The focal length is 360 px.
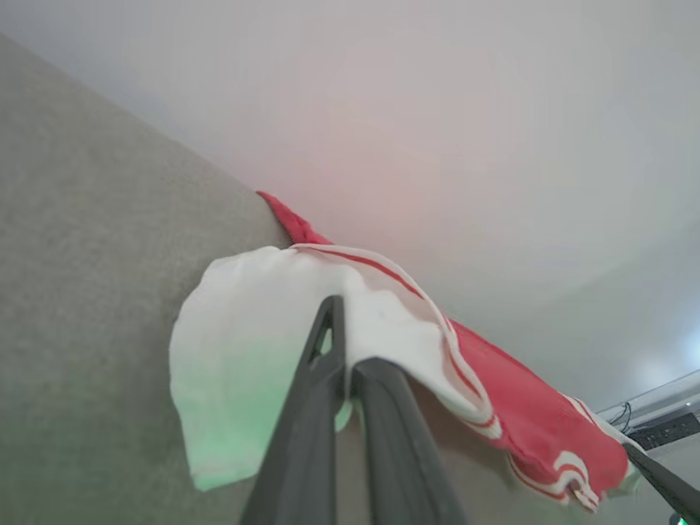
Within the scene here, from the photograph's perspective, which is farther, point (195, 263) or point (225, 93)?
point (225, 93)

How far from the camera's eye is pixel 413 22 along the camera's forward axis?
0.333 meters

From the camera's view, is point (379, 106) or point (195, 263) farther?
point (379, 106)

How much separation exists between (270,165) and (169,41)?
0.154m

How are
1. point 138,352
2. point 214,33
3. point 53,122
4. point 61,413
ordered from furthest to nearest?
point 214,33
point 53,122
point 138,352
point 61,413

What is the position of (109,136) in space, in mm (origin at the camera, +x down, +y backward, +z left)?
(-84, -233, 161)

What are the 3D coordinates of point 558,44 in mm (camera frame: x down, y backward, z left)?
(-223, -358, -214)

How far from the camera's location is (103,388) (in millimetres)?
141

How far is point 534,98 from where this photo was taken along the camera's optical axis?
1.291 feet

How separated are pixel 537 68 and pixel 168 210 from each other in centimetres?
38.4

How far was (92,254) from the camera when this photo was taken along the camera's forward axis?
17.2cm

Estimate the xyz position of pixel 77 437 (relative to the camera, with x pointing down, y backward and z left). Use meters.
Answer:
(0.063, -0.126, 0.098)

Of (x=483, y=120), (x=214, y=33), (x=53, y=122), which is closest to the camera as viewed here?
(x=53, y=122)

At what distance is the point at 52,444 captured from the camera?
4.70 inches

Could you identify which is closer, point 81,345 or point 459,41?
point 81,345

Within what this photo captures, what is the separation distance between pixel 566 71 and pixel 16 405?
1.642 feet

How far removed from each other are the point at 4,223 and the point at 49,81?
13.7 centimetres

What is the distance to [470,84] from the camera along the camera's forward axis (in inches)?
14.76

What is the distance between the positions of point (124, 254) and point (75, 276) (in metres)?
0.028

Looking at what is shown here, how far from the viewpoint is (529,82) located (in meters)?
0.380

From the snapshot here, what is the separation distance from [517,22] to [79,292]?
16.55 inches

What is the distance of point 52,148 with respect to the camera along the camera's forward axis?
0.195 meters

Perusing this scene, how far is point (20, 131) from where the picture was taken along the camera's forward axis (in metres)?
0.187
